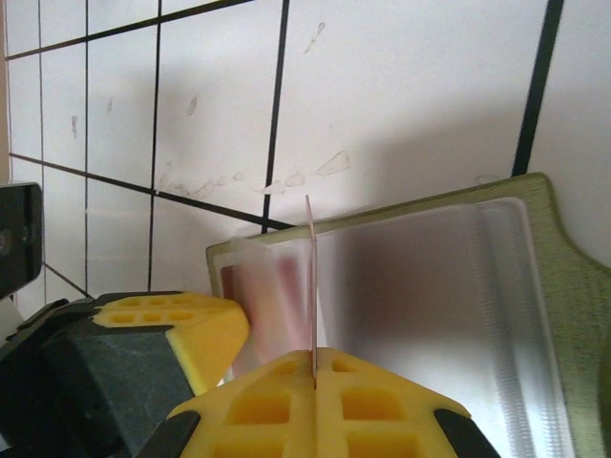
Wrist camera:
Question: Give the 3D distance separating the spot at [328, 222] and the spot at [193, 38]. A rough figure will do.
Answer: I'd say 129 mm.

Question: How far apart, point to point, are the spot at [584, 140] and the spot at [245, 31]? A rough figure will do.
Answer: About 144 mm, straight-line.

Question: Let me know the depth of the spot at [19, 419]. A rough figure will do.
Answer: It's about 123 mm away.

Question: Based on this photo, what's the distance between the spot at [60, 66] and the spot at [66, 364]? A rough figure will do.
Answer: About 280 mm.

Question: Of the spot at [584, 140] and the spot at [328, 222], which lies nearer to the camera?
Answer: The spot at [584, 140], I think.

Question: From the camera's point of view, which is nearer: the spot at [66, 364] or the spot at [60, 66]?
Answer: The nearer one is the spot at [66, 364].

Question: How far away does the spot at [245, 31] sit from the point where this was shot? A rough figure will do.
Answer: Roughly 173 mm.

